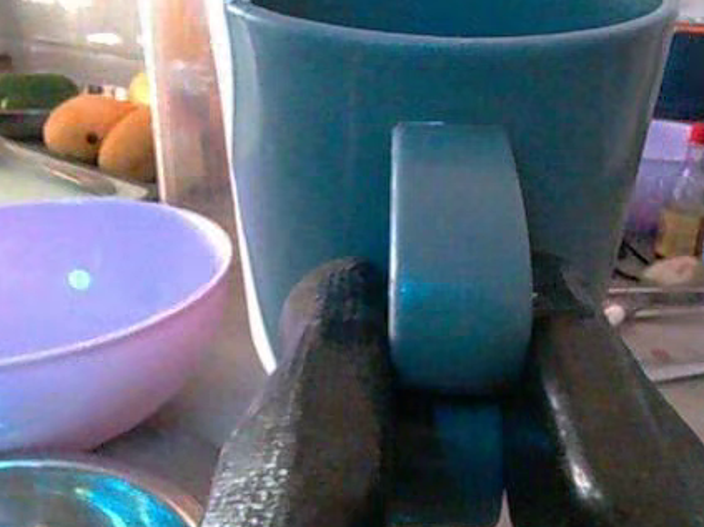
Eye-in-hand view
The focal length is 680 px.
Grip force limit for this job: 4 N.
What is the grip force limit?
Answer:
4 N
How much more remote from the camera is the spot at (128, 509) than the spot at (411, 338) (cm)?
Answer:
14.0 cm.
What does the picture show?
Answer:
A dark two-fingered gripper is around the handle of a teal mug on a cluttered counter, with a purple bowl and some fruit nearby.
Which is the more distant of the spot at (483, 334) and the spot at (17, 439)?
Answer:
The spot at (17, 439).
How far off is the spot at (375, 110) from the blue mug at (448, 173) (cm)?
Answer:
1.5 cm.
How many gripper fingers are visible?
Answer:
Two fingers
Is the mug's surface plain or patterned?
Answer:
Plain
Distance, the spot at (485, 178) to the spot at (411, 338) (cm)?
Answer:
2.2 cm.
